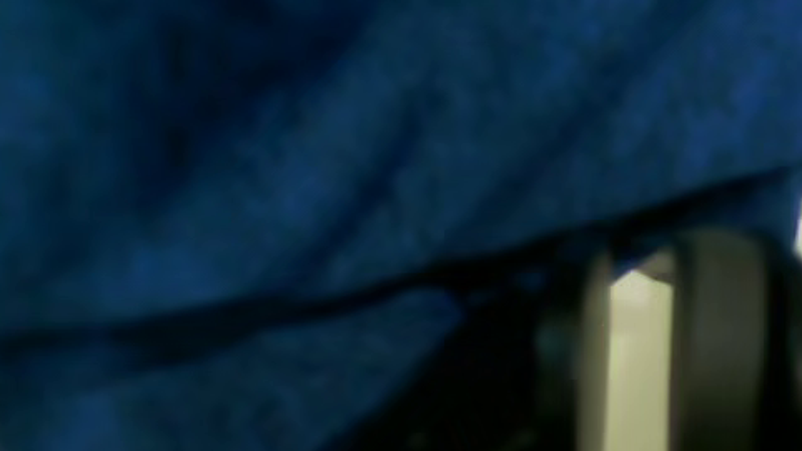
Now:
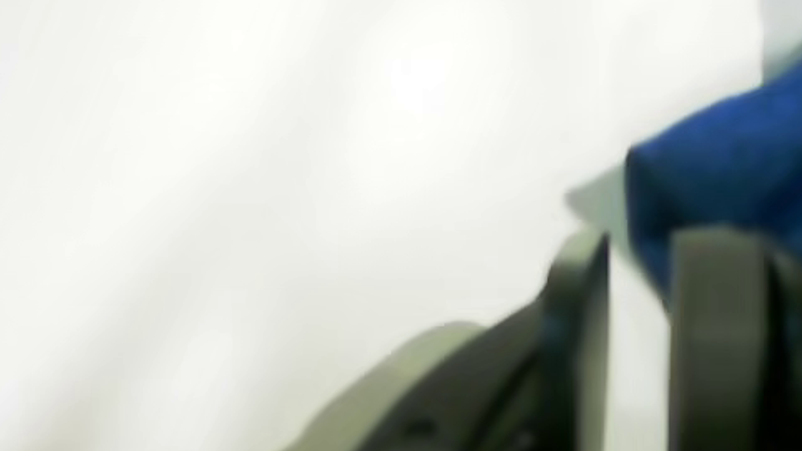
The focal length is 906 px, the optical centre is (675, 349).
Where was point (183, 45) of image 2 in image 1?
out of view
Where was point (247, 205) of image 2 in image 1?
out of view
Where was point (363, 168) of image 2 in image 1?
out of view
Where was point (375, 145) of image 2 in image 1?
out of view
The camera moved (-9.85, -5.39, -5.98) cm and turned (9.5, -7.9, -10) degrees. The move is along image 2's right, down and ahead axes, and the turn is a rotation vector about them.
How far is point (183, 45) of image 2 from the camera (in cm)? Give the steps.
In image 1: out of view, so can't triangulate
Estimated depth ≈ 12.7 cm
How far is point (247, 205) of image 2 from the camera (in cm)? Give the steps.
In image 1: out of view, so can't triangulate
Estimated depth ≈ 13.0 cm
